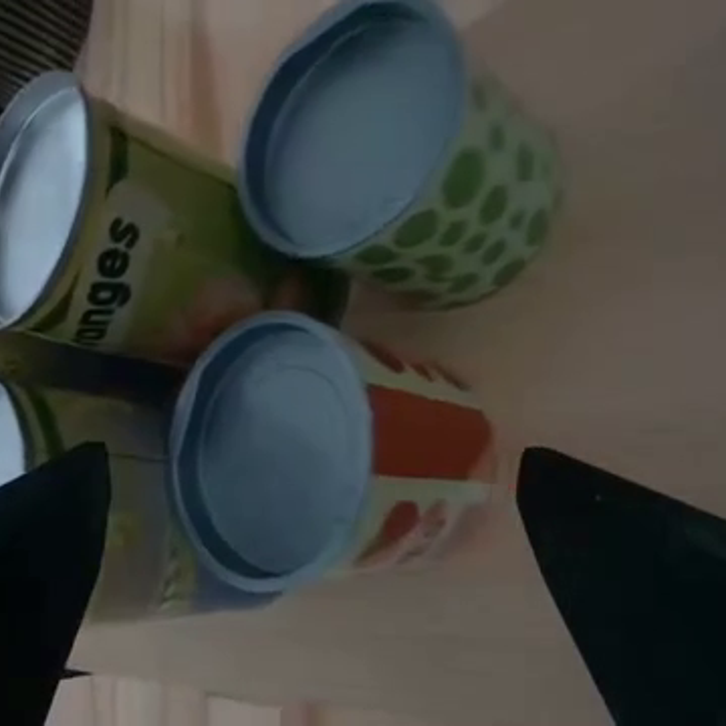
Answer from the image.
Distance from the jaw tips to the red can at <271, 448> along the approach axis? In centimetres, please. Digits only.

4.9

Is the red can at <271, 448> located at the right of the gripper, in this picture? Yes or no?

no

